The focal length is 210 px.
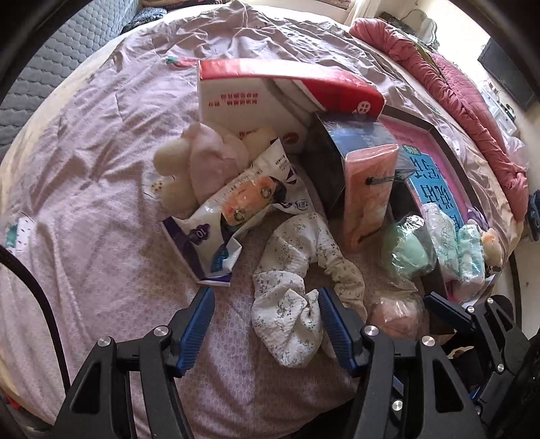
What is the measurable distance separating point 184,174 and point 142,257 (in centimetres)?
6.7

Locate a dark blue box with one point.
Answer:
(354, 145)

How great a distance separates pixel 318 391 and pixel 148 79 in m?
0.439

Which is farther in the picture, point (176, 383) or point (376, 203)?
point (376, 203)

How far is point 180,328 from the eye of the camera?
0.252ft

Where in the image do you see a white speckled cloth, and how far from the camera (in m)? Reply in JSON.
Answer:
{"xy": [297, 266], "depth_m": 0.131}

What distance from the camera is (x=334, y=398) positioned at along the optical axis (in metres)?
0.116

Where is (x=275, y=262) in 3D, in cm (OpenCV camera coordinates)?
(0.5, 1.8, 13.9)

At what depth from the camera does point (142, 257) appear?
12.9 centimetres

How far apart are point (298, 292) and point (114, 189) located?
0.572ft

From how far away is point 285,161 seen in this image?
144 millimetres

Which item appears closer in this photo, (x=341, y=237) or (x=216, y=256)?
(x=216, y=256)

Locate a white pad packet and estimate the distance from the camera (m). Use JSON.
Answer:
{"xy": [236, 209], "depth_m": 0.131}

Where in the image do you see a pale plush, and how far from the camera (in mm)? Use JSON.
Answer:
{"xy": [199, 165], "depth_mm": 121}

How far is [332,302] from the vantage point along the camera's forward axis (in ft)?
0.325

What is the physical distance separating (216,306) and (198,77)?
0.168 m

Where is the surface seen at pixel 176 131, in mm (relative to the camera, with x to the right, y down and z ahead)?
(-97, -110, 184)

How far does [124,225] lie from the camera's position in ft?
0.439

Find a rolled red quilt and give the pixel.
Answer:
(471, 98)

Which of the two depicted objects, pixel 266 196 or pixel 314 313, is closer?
pixel 314 313

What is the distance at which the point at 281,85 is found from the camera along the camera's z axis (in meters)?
0.129

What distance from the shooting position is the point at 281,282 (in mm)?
125
